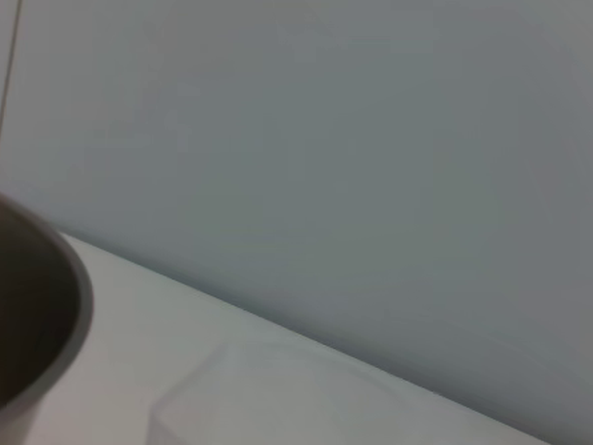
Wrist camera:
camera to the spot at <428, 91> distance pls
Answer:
It's about 15.0 inches away.
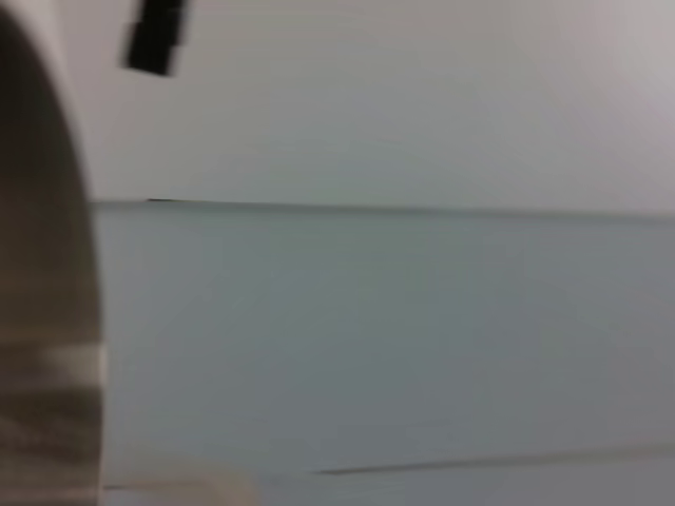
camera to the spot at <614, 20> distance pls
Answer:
It's about 28.8 inches away.
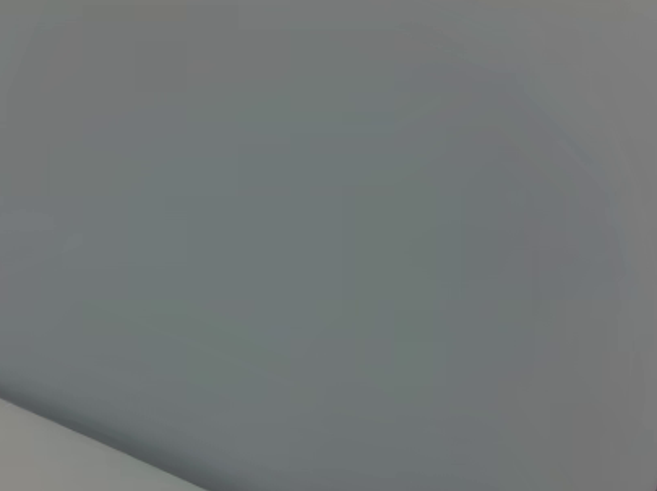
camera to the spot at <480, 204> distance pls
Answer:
It's about 14.1 inches away.
